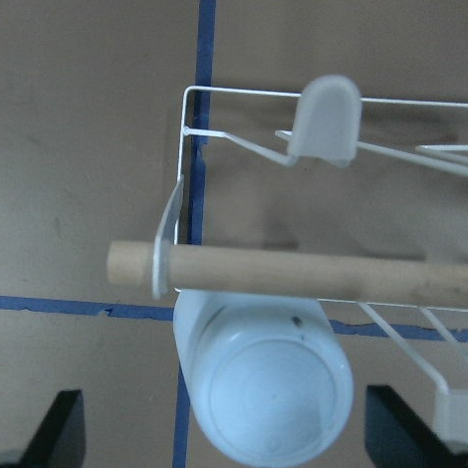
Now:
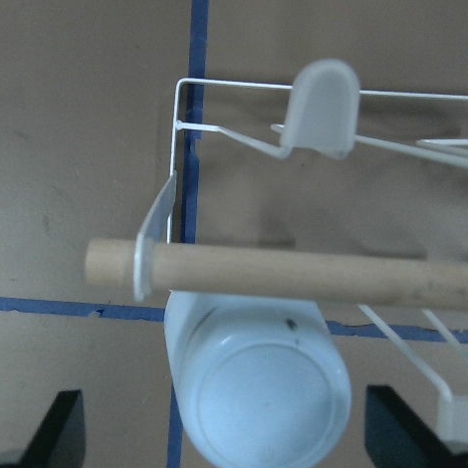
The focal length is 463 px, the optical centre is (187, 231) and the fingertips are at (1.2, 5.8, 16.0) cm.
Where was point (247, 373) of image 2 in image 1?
[255, 367]
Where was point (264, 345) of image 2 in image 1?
[271, 340]
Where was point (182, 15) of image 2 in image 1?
[190, 25]
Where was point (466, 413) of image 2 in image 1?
[461, 406]
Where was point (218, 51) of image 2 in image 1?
[224, 59]
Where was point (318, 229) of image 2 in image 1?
[320, 231]
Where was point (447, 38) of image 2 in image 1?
[445, 47]
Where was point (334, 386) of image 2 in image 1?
[337, 380]
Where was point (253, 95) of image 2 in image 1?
[258, 101]
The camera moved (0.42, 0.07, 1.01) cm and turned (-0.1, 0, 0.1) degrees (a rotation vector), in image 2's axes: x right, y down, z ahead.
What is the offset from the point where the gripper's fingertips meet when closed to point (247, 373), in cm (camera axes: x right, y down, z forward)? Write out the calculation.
Match in image 1: (255, 367)
Lens distortion: small
Without the rotation = (255, 367) rotated by (0.1, 0, -0.1) degrees = (255, 366)
Shift in x = 255 - 247 = 8 px, too small to triangulate
Estimated depth ≈ 14.9 cm
Right of the camera = (x - centre x) × depth / focal length = (247 - 187) × 14.9 / 463 = 1.9 cm
Down from the camera = (y - centre y) × depth / focal length = (373 - 231) × 14.9 / 463 = 4.6 cm
Offset = (right, down, depth) - fingertips = (1.9, 4.6, 14.9) - (1.2, 5.8, 16.0) = (0.7, -1.2, -1.1) cm
Would closing now pinch that exact spot? maybe
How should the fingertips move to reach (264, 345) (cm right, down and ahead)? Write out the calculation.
Match in image 1: (271, 340)
Lens distortion: small
Without the rotation = (271, 340) rotated by (0.1, 0, -0.1) degrees = (271, 339)
Shift in x = 271 - 264 = 7 px, too small to triangulate
Estimated depth ≈ 14.8 cm
Right of the camera = (x - centre x) × depth / focal length = (264 - 187) × 14.8 / 463 = 2.5 cm
Down from the camera = (y - centre y) × depth / focal length = (345 - 231) × 14.8 / 463 = 3.6 cm
Offset = (right, down, depth) - fingertips = (2.5, 3.6, 14.8) - (1.2, 5.8, 16.0) = (1.3, -2.2, -1.2) cm
Would closing now pinch that exact spot? no
